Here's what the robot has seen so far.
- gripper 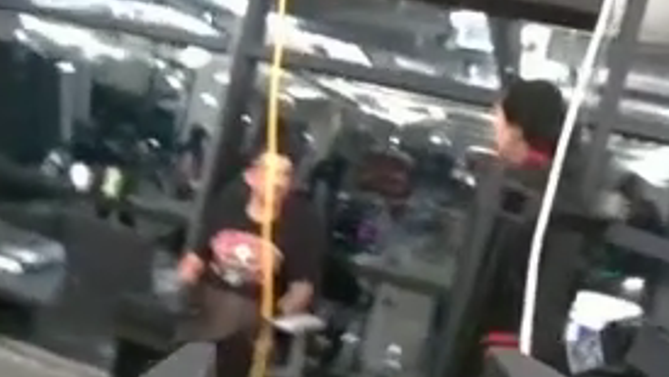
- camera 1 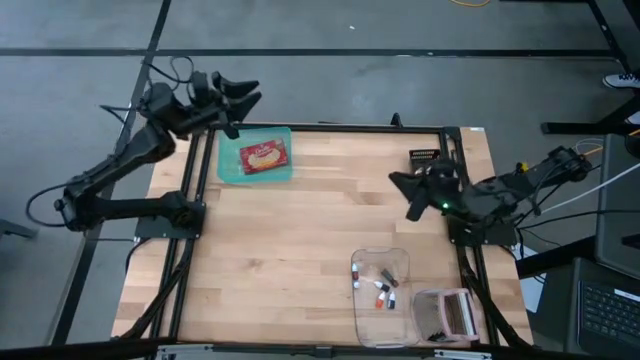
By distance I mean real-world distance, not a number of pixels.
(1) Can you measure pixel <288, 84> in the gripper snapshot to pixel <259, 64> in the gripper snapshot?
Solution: 16 cm
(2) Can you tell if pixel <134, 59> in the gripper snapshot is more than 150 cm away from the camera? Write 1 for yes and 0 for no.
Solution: 1
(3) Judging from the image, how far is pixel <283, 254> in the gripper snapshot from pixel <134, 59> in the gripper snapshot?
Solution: 138 cm
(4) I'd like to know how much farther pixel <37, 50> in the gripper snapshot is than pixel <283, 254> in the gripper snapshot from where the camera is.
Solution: 79 cm
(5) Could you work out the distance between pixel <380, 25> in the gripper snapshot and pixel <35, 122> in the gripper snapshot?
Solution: 179 cm
